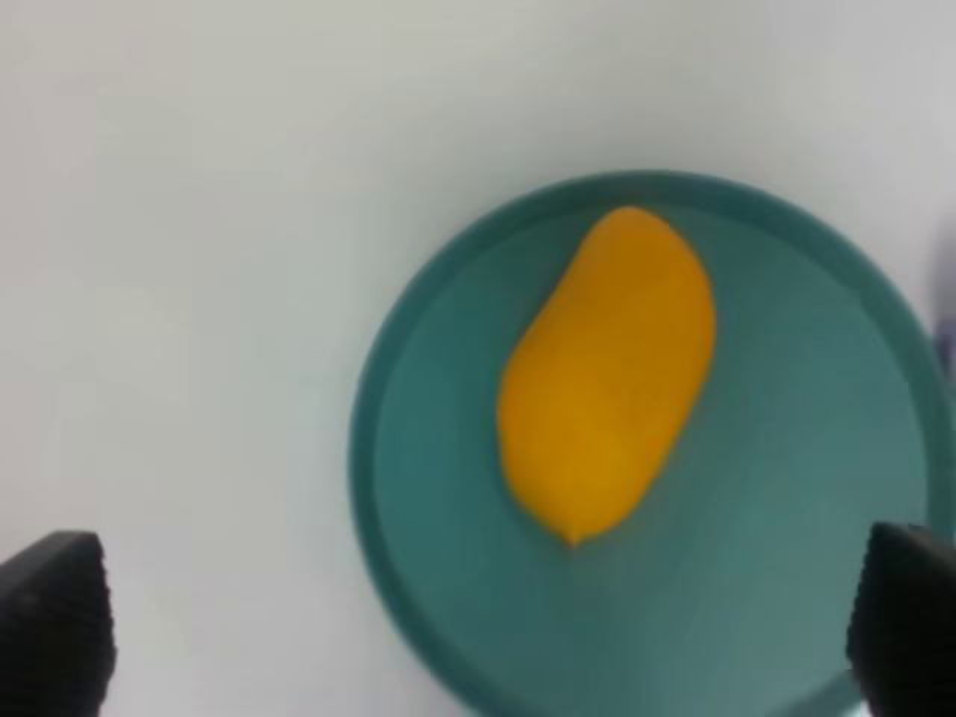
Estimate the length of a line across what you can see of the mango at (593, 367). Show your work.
True size ≈ 6.2 cm
Endpoints: (529, 327), (682, 424)
Size in pixels = √((682 − 529)² + (424 − 327)²) = 181 px
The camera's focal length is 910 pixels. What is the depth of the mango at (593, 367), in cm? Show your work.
Depth = focal length × true size / size in pixels = 910 × 6.2 / 181 = 31.2 cm
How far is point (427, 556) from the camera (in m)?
0.347
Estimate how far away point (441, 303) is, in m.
0.365
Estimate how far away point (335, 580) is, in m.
0.354
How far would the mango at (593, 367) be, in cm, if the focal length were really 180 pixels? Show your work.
Depth = focal length × true size / size in pixels = 180 × 6.2 / 181 = 6.2 cm
